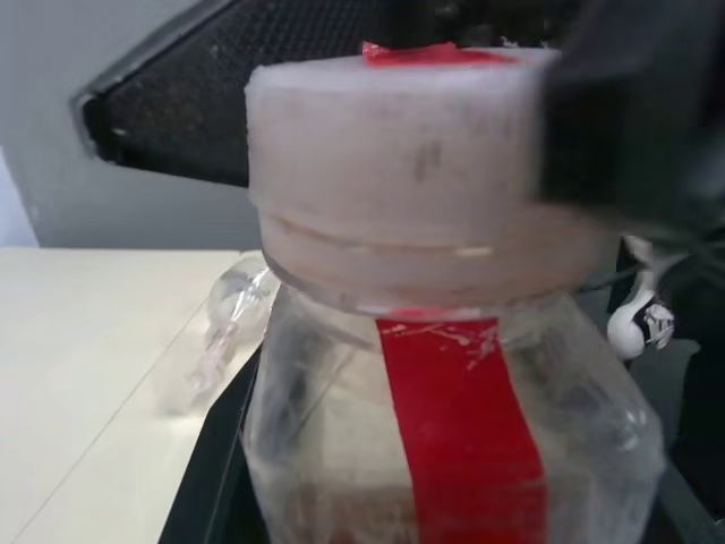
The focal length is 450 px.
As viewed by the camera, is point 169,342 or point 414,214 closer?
point 414,214

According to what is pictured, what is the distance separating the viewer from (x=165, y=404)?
0.369m

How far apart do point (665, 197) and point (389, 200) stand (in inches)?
1.38

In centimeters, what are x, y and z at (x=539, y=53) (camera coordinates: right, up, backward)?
(2.6, 3.3, -6.6)

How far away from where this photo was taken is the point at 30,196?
724 millimetres

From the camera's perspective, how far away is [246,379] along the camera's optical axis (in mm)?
76

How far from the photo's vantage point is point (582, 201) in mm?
62

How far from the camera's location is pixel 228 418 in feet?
0.223

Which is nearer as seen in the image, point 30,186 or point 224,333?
point 224,333

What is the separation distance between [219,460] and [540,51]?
0.078 m

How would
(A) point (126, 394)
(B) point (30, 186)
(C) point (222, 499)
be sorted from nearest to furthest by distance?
(C) point (222, 499) < (A) point (126, 394) < (B) point (30, 186)

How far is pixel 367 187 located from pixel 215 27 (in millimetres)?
36

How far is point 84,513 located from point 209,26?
1.076ft

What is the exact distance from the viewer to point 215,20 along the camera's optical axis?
7.1 cm

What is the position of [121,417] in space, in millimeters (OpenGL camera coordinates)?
(-195, -116, -357)

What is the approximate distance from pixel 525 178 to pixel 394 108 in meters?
0.021

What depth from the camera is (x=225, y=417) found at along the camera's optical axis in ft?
0.225

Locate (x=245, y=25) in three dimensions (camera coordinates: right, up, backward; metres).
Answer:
(-0.019, 0.040, -0.071)

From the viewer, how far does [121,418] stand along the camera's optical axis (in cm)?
35.7

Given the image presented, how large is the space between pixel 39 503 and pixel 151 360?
0.480 ft

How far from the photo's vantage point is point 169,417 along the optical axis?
0.356 meters

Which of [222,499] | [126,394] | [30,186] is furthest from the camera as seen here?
[30,186]
